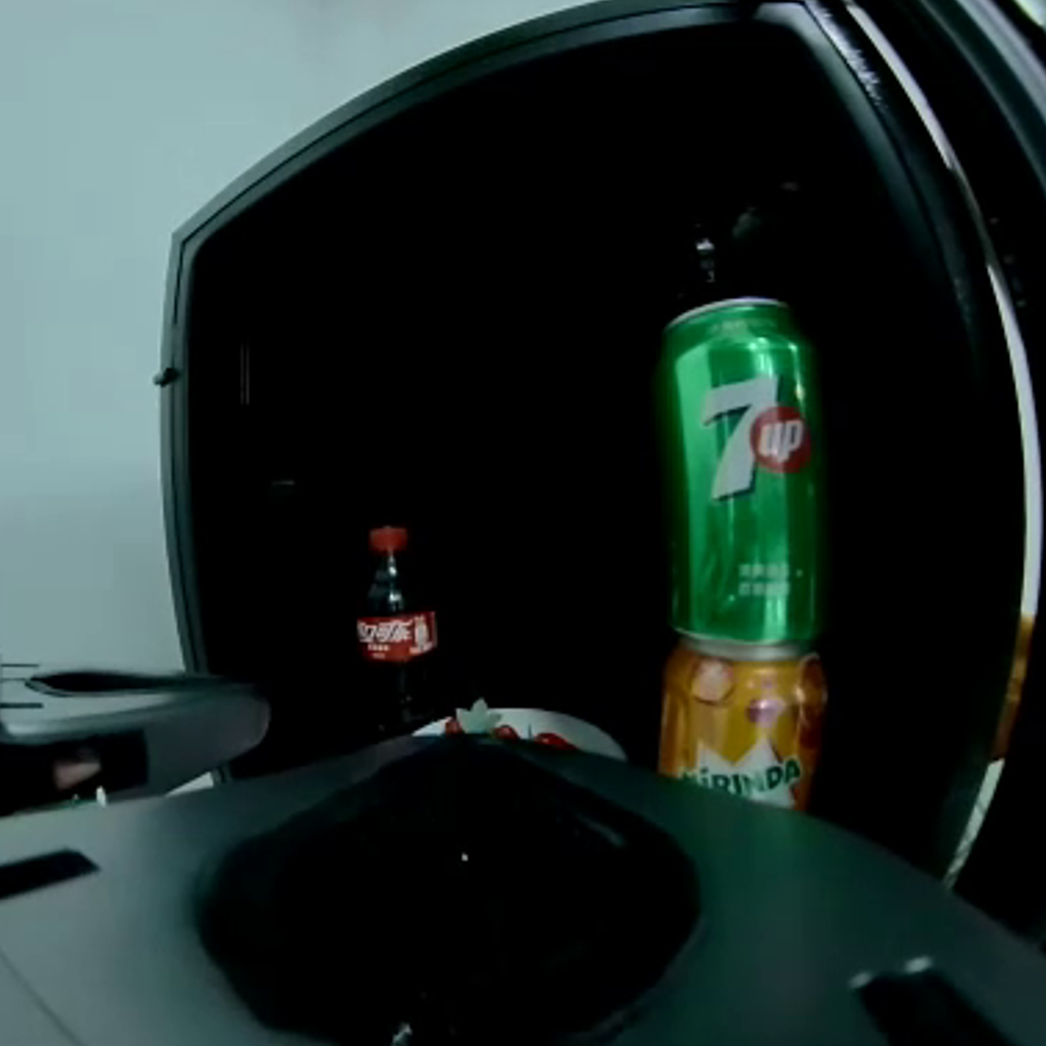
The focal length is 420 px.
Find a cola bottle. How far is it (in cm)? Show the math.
Position in the image: (397, 632)
Endpoints: (358, 630), (435, 630)
Size in pixels = 435 − 358 = 77 px
Real size ≈ 5.4 cm
Distance = focal length × real size ÷ size in pixels = 420 × 5.4 ÷ 77 = 29.5 cm
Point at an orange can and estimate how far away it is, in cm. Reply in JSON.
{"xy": [740, 704], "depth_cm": 11.5}
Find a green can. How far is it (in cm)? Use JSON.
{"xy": [740, 419], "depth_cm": 10.9}
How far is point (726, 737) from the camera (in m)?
0.12
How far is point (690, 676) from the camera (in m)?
0.13
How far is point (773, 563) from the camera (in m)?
0.11
